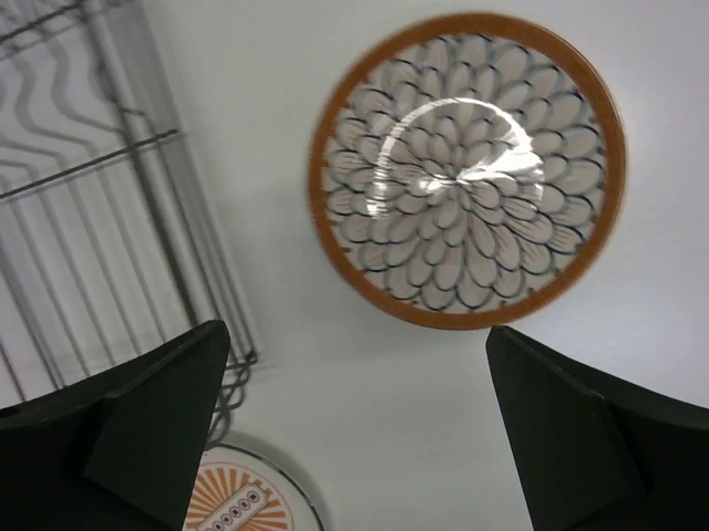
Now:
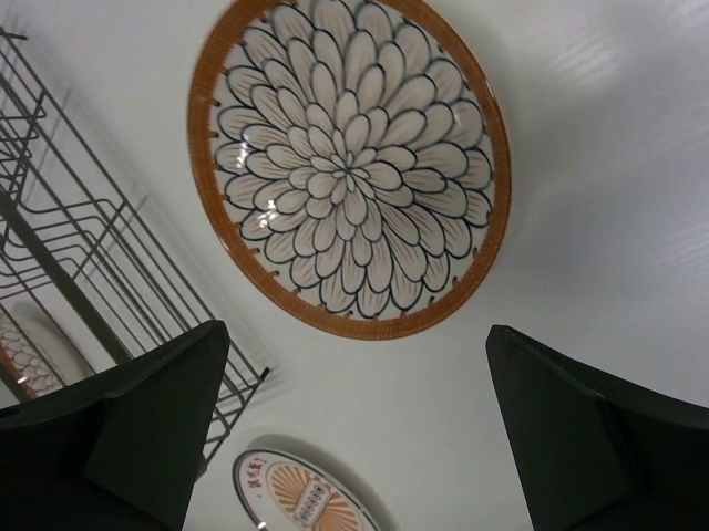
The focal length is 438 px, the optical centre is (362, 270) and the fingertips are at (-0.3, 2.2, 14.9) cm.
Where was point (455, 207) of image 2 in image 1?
[539, 235]
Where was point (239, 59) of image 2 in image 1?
[410, 56]
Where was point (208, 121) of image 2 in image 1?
[350, 92]
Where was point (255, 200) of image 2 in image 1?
[349, 178]
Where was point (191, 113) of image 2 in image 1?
[346, 80]
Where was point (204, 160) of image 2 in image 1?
[327, 124]
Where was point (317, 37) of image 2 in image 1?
[486, 70]
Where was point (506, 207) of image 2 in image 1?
[602, 241]
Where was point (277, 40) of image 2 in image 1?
[451, 57]
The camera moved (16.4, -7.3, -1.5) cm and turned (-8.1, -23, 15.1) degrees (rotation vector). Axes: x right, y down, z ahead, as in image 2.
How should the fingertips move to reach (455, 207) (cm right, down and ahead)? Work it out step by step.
Same point in image 1: (539, 235)
Lens distortion: small
Corrected for the turn = (539, 235) rotated by (8.1, 23, -15.1) degrees = (777, 61)
Disparity in x = 777 − 455 = 322 px
Pixels from centre = 777 − 362 = 415 px
Depth = (focal length × move right − pixels from centre × move ahead) ÷ disparity = (438 × 16.4 − 415 × (-1.5)) ÷ 322 = (7183.2 − (-622.5)) ÷ 322 = 7805.7 ÷ 322 = 24.2 cm
Right of the camera = (x − centre x) × depth ÷ focal length = (455 − 362) × 24.2 ÷ 438 = 5.1 cm
Down from the camera = (y − centre y) × depth ÷ focal length = (207 − 270) × 24.2 ÷ 438 = -3.5 cm
Offset = (right, down, depth) − fingertips = (5.1, -3.5, 24.2) − (-0.3, 2.2, 14.9) = (5.4, -5.7, 9.3) cm
Between the fingers? no
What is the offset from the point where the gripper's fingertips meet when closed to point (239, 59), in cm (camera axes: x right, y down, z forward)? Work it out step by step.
Same point in image 1: (410, 56)
Lens distortion: small
Corrected for the turn = (410, 56) rotated by (8.1, 23, -15.1) degrees = (535, -90)
Disparity in x = 535 − 239 = 296 px
Pixels from centre = 535 − 362 = 173 px
Depth = (focal length × move right − pixels from centre × move ahead) ÷ disparity = (438 × 16.4 − 173 × (-1.5)) ÷ 296 = (7183.2 − (-259.5)) ÷ 296 = 7442.7 ÷ 296 = 25.1 cm
Right of the camera ≈ -7.1 cm
Down from the camera ≈ -12.3 cm
Offset = (right, down, depth) − fingertips = (-7.1, -12.3, 25.1) − (-0.3, 2.2, 14.9) = (-6.8, -14.5, 10.2) cm
Between the fingers? no
